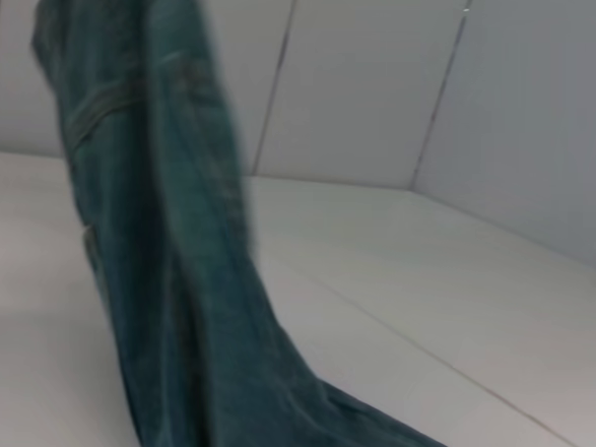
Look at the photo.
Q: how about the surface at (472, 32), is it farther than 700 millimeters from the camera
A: yes
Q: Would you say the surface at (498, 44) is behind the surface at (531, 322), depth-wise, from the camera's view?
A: yes
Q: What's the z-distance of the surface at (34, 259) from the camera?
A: about 446 millimeters
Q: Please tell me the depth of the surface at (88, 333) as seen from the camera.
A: about 365 millimeters
